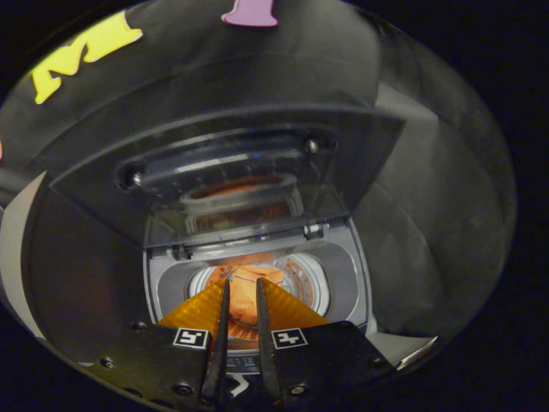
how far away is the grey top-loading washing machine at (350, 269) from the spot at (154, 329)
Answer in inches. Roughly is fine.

roughly 11 inches

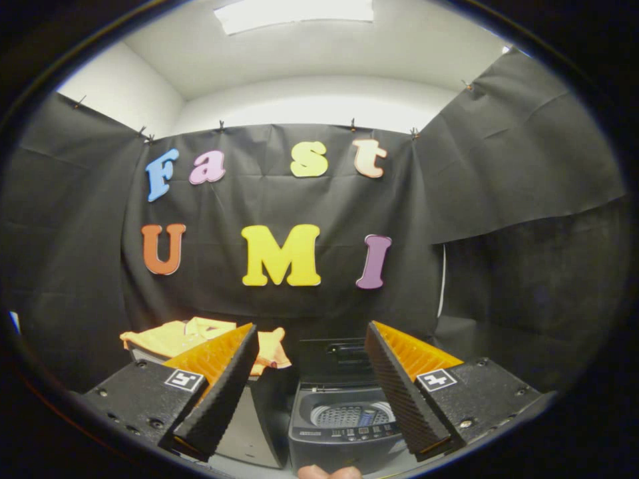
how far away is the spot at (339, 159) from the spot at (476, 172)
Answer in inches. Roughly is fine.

roughly 28 inches

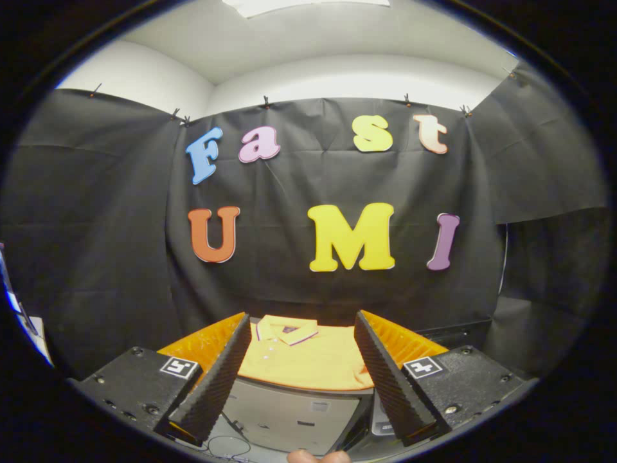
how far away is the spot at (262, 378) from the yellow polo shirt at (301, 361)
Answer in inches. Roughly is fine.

roughly 4 inches

